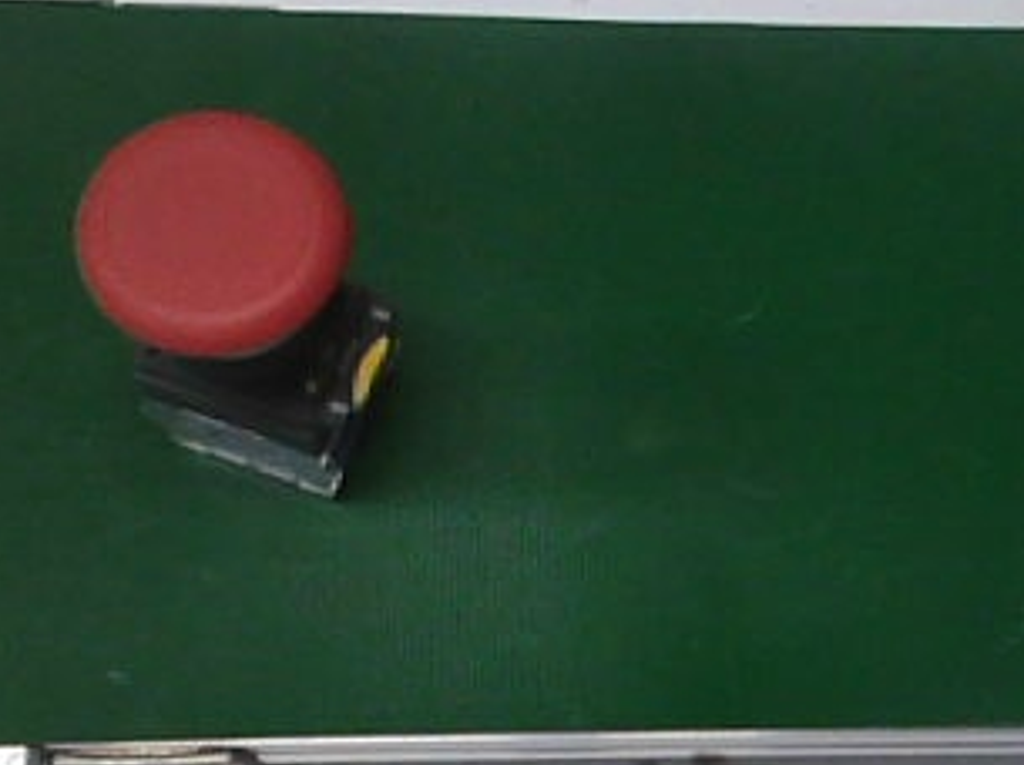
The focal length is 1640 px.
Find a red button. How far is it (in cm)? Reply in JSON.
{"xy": [213, 226], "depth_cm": 24.0}
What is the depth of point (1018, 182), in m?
0.330
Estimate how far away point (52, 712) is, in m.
0.286
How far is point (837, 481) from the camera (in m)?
0.309
